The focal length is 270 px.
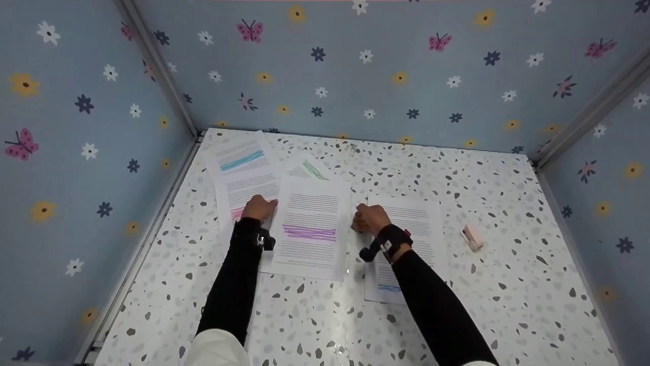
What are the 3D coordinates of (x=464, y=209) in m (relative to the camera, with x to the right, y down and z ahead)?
(0.386, 0.067, 0.780)

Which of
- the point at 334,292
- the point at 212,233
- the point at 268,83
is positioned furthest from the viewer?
the point at 268,83

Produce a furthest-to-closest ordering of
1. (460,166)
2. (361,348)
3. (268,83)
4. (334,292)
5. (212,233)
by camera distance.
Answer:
(460,166) > (268,83) > (212,233) > (334,292) > (361,348)

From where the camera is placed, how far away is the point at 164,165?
0.827m

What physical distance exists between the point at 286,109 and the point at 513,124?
70.7 centimetres

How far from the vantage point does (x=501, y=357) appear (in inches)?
22.61

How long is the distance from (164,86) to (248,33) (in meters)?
0.308

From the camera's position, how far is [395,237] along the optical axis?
56.9 cm

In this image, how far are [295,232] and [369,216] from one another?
21.5 centimetres

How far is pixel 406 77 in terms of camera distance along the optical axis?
2.388 ft

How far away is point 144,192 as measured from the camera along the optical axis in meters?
0.756

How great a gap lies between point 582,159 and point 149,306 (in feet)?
3.976

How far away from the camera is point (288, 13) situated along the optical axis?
0.627 metres

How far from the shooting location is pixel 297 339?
0.578 meters

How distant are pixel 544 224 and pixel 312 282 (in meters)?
0.678

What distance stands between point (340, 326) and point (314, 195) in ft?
1.139

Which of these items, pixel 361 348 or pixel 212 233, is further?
pixel 212 233

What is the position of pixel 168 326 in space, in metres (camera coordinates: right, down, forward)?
(-0.357, 0.305, 0.580)

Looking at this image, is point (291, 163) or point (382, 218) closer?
point (382, 218)

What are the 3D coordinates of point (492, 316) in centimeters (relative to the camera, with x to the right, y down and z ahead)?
(37.1, 30.1, 61.9)

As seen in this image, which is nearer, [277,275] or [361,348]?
[361,348]

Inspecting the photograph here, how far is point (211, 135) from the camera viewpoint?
2.983 feet

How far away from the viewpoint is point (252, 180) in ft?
2.653
